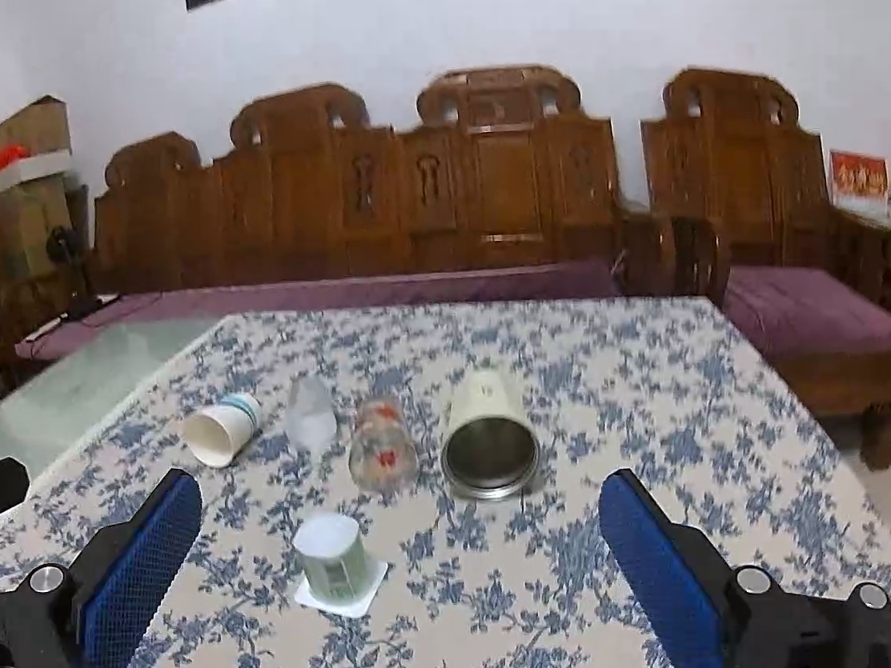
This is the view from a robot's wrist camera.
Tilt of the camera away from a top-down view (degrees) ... 67
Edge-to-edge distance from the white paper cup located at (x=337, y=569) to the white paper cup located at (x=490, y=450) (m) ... 0.113
